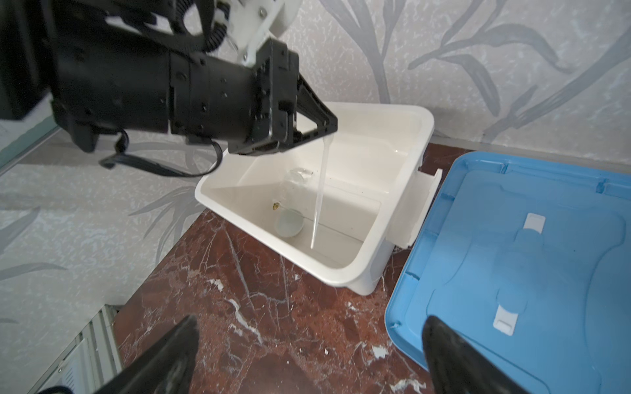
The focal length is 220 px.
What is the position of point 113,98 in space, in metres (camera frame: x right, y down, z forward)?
(-0.110, -0.053, 0.126)

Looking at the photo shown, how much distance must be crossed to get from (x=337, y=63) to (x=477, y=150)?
338mm

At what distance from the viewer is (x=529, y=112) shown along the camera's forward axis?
355mm

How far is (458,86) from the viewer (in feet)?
1.282

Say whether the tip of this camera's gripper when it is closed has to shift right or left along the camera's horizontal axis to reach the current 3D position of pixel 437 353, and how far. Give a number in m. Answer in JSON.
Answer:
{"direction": "right", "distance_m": 0.049}

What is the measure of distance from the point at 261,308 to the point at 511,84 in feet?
1.779

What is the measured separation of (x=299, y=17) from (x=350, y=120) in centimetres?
28.6

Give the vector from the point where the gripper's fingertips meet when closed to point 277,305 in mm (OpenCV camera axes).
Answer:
(-53, 132, 309)

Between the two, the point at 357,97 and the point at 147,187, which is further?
the point at 147,187

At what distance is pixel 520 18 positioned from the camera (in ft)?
0.944

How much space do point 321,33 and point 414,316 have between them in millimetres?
524

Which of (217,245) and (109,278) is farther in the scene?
(109,278)

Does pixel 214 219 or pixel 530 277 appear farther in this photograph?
pixel 214 219

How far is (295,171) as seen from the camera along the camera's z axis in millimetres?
544

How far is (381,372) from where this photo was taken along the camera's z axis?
0.298 m

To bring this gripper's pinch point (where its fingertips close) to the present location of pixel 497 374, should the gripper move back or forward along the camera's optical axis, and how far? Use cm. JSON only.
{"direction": "back", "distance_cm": 3.2}

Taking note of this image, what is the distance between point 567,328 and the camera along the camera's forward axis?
25.0 cm

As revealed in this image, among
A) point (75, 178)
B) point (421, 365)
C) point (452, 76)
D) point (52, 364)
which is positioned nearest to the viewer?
point (421, 365)

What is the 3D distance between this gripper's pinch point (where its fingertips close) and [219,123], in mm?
138

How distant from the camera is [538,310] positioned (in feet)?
0.875

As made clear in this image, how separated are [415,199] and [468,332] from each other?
0.591 feet

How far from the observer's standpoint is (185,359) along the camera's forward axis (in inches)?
3.28

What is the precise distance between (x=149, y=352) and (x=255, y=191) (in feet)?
1.338

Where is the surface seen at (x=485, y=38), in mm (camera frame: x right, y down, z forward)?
(259, -218, 323)

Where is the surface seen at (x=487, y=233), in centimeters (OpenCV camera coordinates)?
(26.7, 4.9, 32.8)

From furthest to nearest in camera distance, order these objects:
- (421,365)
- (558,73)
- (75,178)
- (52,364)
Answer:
(52,364) > (75,178) > (558,73) > (421,365)

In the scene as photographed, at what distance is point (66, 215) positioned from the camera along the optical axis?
0.487 meters
